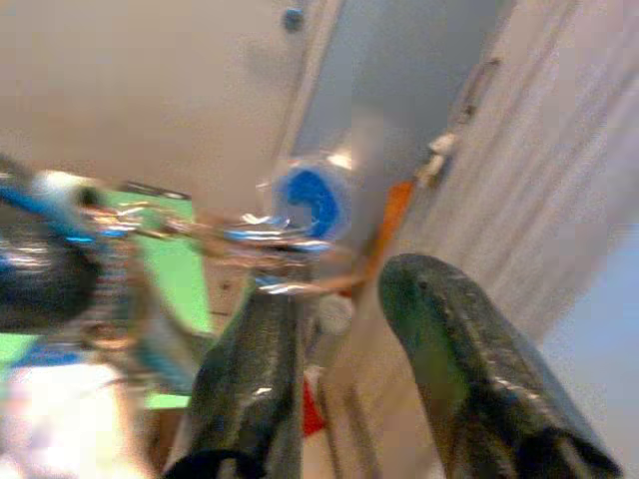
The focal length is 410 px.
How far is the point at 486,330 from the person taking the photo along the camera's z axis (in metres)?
0.066

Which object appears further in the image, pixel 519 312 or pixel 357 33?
pixel 357 33

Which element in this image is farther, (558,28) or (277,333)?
(558,28)

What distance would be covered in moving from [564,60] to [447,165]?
0.879ft

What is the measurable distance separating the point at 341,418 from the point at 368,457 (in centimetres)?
14.5

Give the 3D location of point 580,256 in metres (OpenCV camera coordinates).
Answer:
(0.326, 0.026, 0.495)

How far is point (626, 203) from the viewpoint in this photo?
1.501 ft

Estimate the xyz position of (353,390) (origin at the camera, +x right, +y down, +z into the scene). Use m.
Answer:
(0.084, 0.361, 0.937)

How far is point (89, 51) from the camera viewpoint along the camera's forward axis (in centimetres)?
93.6

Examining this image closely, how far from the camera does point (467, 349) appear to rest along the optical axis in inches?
2.58

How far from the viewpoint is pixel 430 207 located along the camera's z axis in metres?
0.830

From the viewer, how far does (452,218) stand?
756 millimetres

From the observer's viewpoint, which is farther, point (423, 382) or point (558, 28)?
point (558, 28)

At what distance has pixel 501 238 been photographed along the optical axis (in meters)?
0.623

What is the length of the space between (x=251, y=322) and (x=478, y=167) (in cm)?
72.4

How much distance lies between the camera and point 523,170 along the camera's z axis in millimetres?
611

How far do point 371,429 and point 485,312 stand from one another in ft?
2.838
